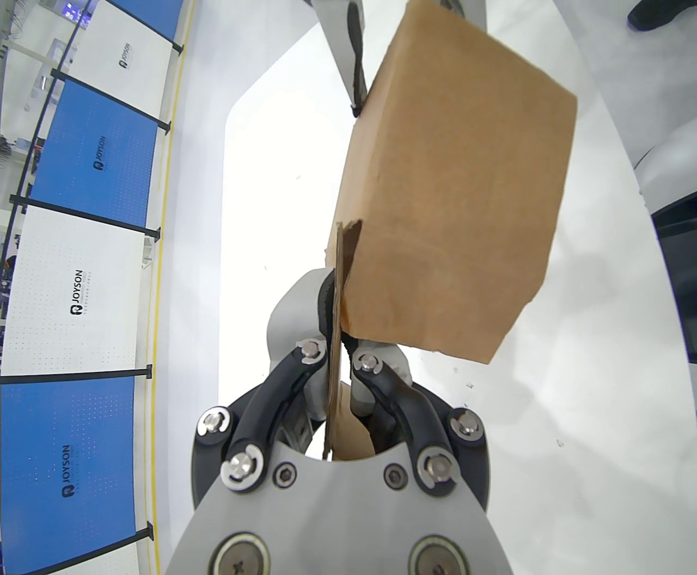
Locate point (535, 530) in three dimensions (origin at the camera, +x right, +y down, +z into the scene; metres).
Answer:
(0.160, 0.193, 0.190)

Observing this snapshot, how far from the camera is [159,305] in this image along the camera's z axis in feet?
7.526

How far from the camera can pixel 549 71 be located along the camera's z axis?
22.4 cm

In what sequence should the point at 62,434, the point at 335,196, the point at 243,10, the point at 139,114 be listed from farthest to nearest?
the point at 139,114
the point at 243,10
the point at 62,434
the point at 335,196

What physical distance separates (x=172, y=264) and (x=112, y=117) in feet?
5.579

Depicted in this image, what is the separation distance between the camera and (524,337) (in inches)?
8.55

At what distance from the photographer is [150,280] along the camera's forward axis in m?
2.402

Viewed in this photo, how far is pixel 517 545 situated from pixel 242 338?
1.412 feet

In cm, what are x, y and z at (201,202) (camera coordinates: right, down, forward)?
(-108.8, -72.0, 205.0)

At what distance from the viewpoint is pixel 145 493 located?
2.030 metres

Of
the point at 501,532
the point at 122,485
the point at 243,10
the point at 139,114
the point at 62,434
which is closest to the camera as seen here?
the point at 501,532

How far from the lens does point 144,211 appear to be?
247.3cm

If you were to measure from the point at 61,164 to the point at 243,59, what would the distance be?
1.783 metres

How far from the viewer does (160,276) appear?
2.361 meters

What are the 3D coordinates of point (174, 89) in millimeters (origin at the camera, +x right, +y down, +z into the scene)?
(-1934, -2419, 2914)

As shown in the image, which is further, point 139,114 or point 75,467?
point 139,114

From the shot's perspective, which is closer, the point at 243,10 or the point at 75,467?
the point at 75,467

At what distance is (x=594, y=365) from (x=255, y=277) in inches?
17.41

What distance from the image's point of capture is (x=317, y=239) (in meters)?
0.382

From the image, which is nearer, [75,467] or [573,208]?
[573,208]

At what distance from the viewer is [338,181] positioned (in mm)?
370

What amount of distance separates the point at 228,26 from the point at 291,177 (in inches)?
124.92

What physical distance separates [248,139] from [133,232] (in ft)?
8.299
